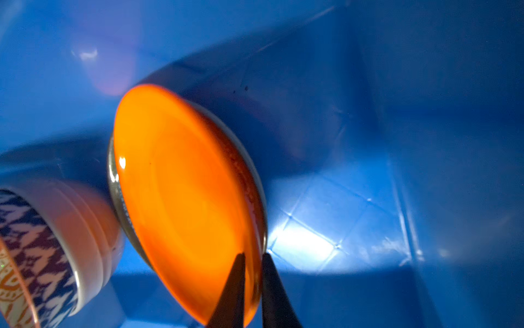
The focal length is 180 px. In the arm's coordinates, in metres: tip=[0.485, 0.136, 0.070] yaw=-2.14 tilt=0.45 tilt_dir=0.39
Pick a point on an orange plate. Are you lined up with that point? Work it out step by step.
Orange plate: pixel (181, 182)
Going straight down, the gripper lands at: (275, 215)
Gap right in the picture: about -0.066 m
Gap up in the picture: about 0.025 m
Picture right, in the arm's axes = (cos(yaw), sin(yaw)) = (cos(-2.14), sin(-2.14)) = (-0.539, -0.842)
Picture up, in the arm's axes = (-sin(yaw), cos(yaw)) = (0.842, -0.539)
Move = gap right * picture right + gap up * picture up = -0.066 * (-0.539, -0.842) + 0.025 * (0.842, -0.539) = (0.057, 0.042) m
Target = tip + move = (0.485, 0.136) + (0.057, 0.042) = (0.542, 0.178) m
Distance to move = sqrt(0.057^2 + 0.042^2) = 0.071 m
Lined up (within 0.02 m)? 0.071 >= 0.02, so no
